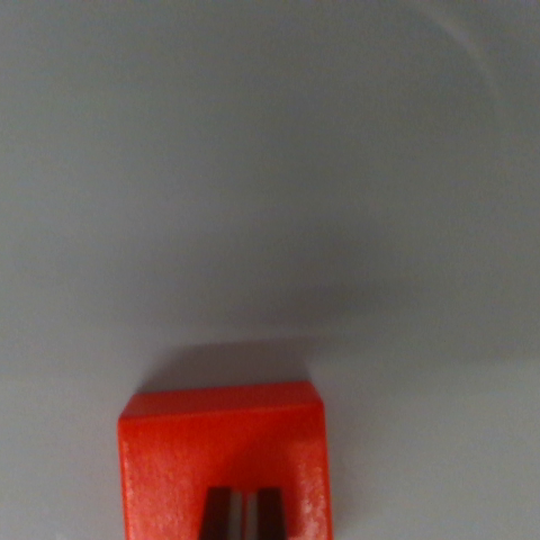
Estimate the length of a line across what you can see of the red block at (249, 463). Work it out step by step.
True size ~ 4.5 cm
Endpoints: (120, 471), (327, 459)
Size in pixels = sqrt((327 - 120)**2 + (471 - 459)**2) = 207 px
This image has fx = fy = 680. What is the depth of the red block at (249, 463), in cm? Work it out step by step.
Depth = focal length * true size / size in pixels = 680 * 4.5 / 207 = 14.8 cm
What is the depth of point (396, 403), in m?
0.170
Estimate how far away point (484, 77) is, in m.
0.164
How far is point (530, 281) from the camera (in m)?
0.169
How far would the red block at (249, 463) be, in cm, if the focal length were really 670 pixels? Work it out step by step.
Depth = focal length * true size / size in pixels = 670 * 4.5 / 207 = 14.6 cm
